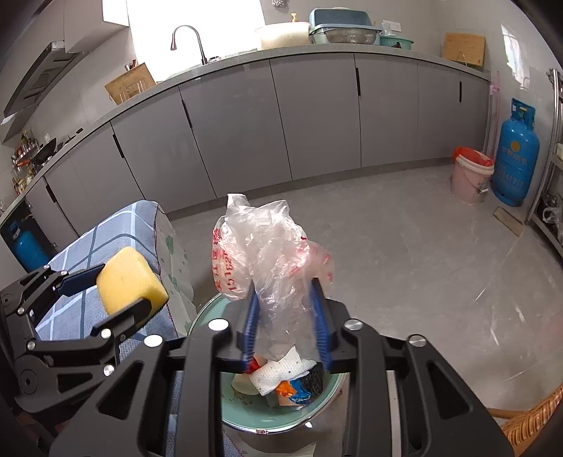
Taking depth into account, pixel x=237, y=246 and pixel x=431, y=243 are 92.5 centimeters apart.
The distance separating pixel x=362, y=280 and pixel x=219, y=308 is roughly 57.3 centimeters.
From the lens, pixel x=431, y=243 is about 77.0 centimeters away.
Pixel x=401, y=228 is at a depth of 86.5 centimeters.
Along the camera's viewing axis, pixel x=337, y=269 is 78.3 centimeters out.
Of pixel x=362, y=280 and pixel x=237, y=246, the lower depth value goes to pixel x=237, y=246.
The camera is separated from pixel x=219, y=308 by 30.2 centimeters.
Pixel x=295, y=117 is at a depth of 93.3 centimeters.
